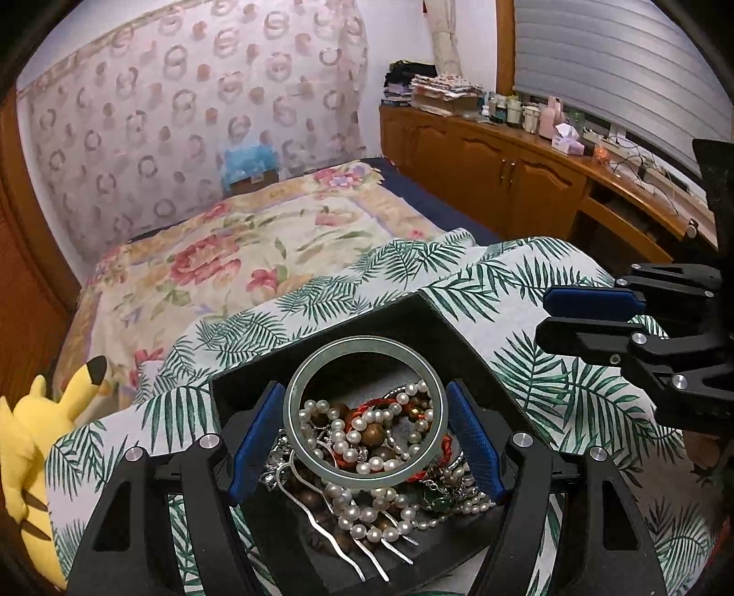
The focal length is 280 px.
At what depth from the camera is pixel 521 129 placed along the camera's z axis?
1.110 m

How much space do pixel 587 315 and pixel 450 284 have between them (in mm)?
137

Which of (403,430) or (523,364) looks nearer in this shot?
(403,430)

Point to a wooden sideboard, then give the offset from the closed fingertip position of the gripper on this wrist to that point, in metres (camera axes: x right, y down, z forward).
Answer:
[504,169], offset (0.653, -0.713, 0.972)

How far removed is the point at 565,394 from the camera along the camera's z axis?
167mm

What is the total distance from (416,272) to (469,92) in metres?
1.407

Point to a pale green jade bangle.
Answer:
(365,344)

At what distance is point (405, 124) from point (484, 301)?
1797 mm

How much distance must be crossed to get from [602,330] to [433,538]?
0.131 m

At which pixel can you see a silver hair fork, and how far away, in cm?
(329, 536), 10.4 cm

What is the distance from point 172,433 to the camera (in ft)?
0.515

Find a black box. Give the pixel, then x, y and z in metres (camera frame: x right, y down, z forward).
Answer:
[464,353], at (0.050, 0.022, 0.139)

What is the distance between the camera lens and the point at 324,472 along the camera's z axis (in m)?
0.096

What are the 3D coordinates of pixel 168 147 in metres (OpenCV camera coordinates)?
(-1.193, -0.992, 1.166)

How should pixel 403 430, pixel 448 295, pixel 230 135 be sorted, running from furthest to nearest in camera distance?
pixel 230 135 > pixel 448 295 > pixel 403 430

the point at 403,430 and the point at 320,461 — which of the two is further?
the point at 403,430

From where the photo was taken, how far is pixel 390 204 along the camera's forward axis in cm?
95.7

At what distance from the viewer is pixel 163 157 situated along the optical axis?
118.5cm

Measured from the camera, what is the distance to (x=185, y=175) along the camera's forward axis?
1.347 metres

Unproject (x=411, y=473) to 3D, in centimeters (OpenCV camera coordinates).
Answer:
(1.8, 6.6, 10.1)

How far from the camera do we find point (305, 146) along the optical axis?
162.0cm
